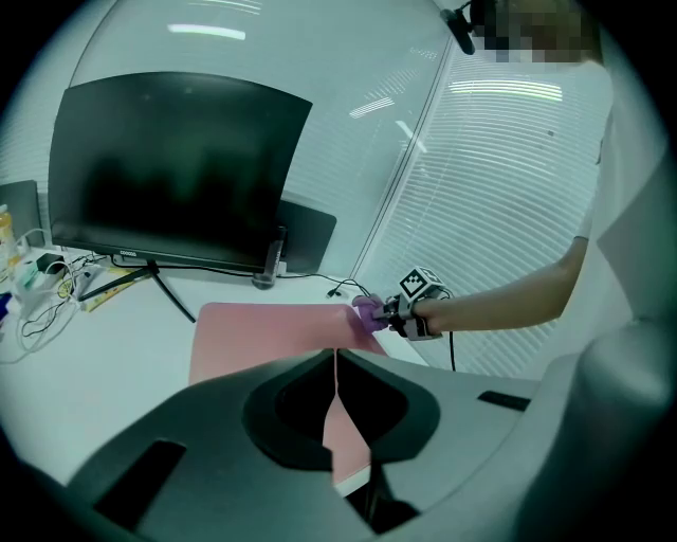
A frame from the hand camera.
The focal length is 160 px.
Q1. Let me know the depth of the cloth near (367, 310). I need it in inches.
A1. About 17.7in.

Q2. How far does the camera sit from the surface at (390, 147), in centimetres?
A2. About 52.2cm.

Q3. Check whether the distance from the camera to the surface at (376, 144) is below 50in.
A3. Yes.

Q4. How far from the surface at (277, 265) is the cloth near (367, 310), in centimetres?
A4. About 28.9cm.

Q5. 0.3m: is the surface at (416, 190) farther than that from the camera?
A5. Yes.

